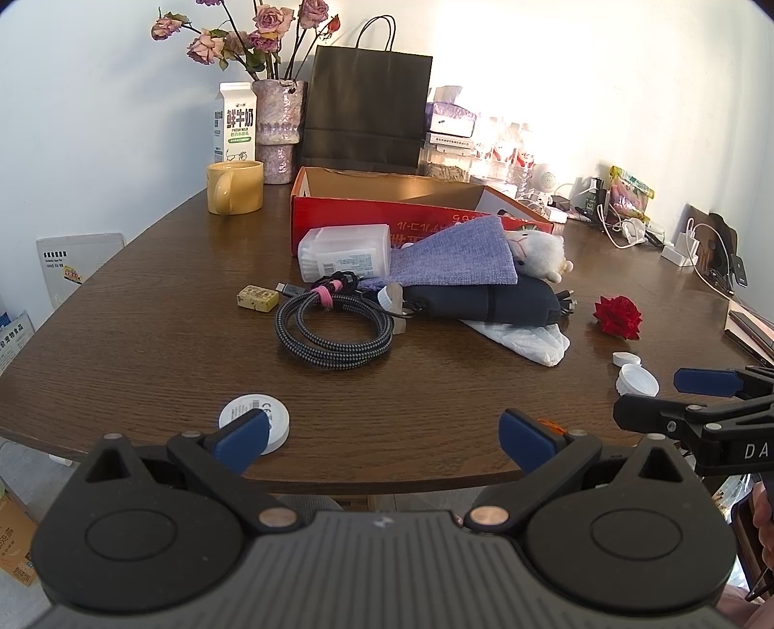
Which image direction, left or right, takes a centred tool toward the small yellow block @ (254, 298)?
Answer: left
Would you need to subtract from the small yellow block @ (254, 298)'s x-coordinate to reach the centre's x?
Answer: no
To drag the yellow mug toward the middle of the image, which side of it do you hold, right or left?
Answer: right
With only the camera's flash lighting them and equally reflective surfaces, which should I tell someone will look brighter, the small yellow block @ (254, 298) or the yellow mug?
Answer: the small yellow block
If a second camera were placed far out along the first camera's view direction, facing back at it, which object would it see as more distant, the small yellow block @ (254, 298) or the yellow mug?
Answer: the small yellow block
